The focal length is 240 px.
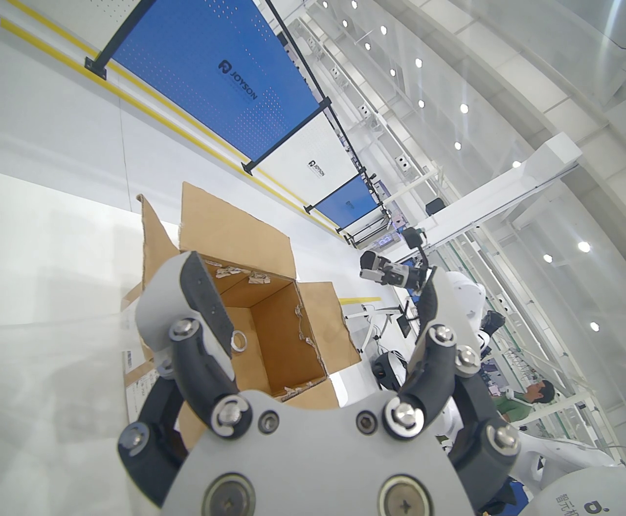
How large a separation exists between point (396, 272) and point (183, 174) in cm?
176.4

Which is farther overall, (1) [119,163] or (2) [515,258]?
(2) [515,258]

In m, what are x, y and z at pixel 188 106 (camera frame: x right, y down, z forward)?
(-1.104, -1.288, 1.905)

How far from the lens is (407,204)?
6.392 m

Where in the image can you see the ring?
(239,341)

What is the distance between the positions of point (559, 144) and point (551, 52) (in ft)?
7.085

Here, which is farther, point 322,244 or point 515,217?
point 515,217

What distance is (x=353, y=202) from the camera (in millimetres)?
4231

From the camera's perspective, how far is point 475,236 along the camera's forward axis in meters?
6.694

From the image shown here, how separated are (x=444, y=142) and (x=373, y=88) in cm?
261.5

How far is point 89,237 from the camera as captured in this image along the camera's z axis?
1.249 feet

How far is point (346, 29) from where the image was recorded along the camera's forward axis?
6530 millimetres

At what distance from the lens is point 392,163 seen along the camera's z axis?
632.3 centimetres

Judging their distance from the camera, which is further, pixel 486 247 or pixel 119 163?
pixel 486 247

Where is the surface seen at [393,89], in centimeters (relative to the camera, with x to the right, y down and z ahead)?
(220.9, -496.7, 665.8)

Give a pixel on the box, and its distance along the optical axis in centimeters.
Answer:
[235, 229], 44.1 centimeters

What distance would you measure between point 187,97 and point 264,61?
69.9 cm

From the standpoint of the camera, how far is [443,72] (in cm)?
592.1

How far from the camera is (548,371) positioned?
5602mm
